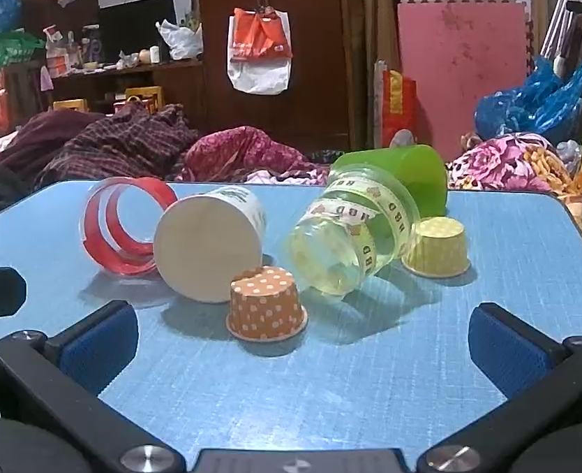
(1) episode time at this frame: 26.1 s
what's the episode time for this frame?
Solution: The episode time is 26.1 s.
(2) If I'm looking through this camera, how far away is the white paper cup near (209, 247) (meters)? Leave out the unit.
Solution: 0.33
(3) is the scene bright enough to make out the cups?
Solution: Yes, the scene is well lit and the cups are easy to make out.
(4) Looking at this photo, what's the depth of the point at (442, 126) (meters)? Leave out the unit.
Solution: 2.60
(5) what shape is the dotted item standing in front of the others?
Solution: It's a short tapered cylinder that flares into a wider rim at the bottom.
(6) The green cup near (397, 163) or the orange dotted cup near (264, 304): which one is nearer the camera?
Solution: orange dotted cup
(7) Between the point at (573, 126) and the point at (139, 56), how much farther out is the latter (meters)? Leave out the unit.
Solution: 1.34
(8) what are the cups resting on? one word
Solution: Table
